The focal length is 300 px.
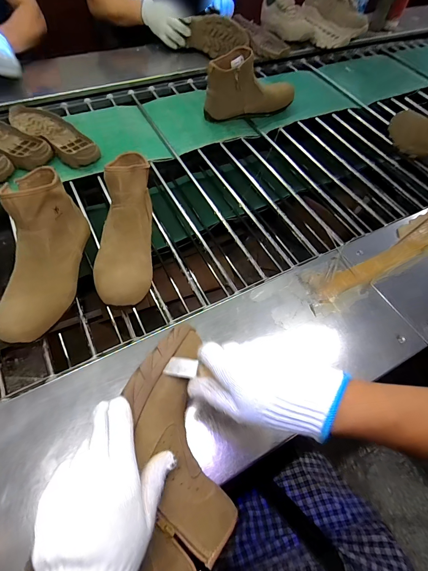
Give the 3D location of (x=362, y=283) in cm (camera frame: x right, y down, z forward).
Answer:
(28.2, -0.4, 56.7)

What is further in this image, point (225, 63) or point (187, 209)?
point (187, 209)

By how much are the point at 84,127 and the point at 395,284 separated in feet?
2.80

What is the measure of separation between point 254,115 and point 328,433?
90.6cm

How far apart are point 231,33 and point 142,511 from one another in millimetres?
1237

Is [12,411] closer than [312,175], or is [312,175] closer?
[12,411]

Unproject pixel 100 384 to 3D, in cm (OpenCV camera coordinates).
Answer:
(-17.3, 15.1, 45.6)

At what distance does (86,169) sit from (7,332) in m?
0.46

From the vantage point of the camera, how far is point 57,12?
3.588 ft

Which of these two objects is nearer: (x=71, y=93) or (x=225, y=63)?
(x=225, y=63)

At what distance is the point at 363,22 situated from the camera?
1.14 m

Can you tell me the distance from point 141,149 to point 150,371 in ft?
2.13

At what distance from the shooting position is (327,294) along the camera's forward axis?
55.6cm

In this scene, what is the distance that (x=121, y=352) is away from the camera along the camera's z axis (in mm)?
496

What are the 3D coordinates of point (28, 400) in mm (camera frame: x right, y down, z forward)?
(-269, 167, 435)

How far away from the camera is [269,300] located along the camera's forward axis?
54.4 cm

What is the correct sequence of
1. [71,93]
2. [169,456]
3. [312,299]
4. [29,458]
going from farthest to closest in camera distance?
[71,93]
[312,299]
[29,458]
[169,456]

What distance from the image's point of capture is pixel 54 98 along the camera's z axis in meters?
0.89

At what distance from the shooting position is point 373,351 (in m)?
0.50

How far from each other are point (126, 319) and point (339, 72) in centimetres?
122.4

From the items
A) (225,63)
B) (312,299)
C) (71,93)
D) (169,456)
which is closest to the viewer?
(169,456)

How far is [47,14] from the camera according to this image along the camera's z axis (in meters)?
1.09

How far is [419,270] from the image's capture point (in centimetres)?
60.1
